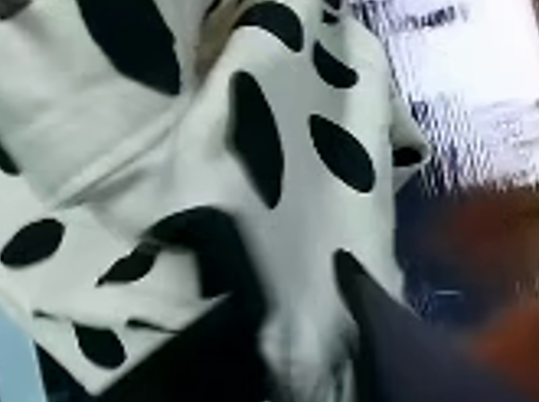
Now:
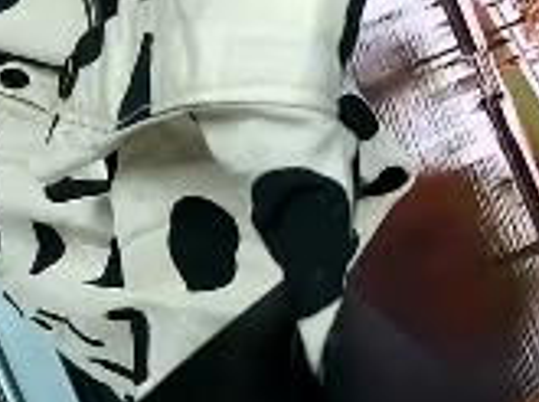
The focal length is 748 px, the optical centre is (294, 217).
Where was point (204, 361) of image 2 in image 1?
on the gripper
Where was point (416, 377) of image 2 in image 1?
on the gripper
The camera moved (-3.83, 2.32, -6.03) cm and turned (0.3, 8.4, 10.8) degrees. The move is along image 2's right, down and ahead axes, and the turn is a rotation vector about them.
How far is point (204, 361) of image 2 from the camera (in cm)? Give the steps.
In image 1: it moves with the camera, so can't triangulate
Estimated depth ~ 11.7 cm
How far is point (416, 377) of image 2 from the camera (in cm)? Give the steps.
In image 1: it moves with the camera, so can't triangulate
Estimated depth ~ 11.4 cm
